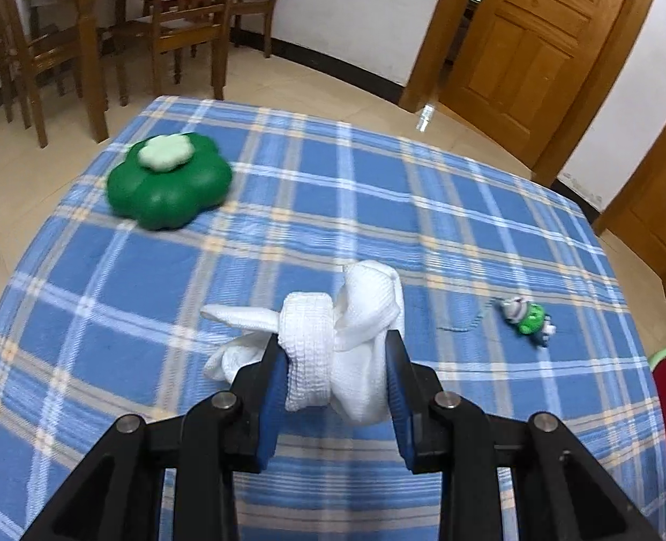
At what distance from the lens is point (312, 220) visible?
23.1 cm

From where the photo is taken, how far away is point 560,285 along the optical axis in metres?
0.249

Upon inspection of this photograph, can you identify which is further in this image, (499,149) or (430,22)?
(499,149)

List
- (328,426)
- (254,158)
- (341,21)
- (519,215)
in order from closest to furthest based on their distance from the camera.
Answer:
(328,426) < (254,158) < (519,215) < (341,21)

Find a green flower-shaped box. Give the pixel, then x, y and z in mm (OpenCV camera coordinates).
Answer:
[168, 186], at (-106, -52, 188)

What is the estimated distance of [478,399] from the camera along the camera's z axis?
6.76 inches

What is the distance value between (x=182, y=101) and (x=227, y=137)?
10.0 centimetres

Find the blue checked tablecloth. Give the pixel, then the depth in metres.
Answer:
(184,275), 0.183 metres

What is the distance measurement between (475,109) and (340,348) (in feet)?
6.991

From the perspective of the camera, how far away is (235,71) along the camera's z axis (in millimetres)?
1632

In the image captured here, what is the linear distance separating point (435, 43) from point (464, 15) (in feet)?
1.845

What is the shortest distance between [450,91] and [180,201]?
2143 mm

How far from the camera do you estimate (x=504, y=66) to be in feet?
4.819

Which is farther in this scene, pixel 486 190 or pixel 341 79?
pixel 341 79

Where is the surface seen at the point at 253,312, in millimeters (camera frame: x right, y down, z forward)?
(-28, 15, 115)

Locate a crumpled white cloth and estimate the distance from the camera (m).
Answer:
(361, 323), 0.111 m

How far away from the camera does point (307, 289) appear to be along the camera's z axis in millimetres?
195

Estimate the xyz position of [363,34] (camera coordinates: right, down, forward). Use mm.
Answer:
(168, -1342, 1519)

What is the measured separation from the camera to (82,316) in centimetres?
14.9

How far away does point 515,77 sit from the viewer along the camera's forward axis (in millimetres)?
1461
